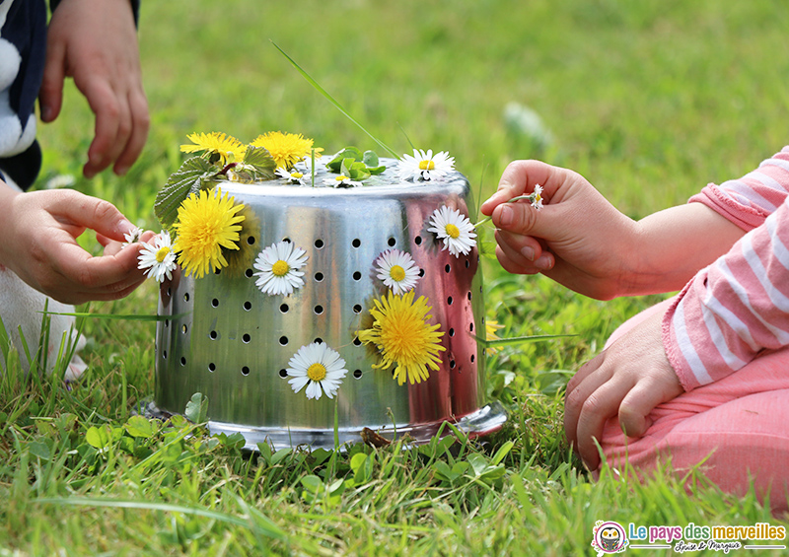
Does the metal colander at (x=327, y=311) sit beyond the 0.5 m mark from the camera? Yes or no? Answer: Yes.
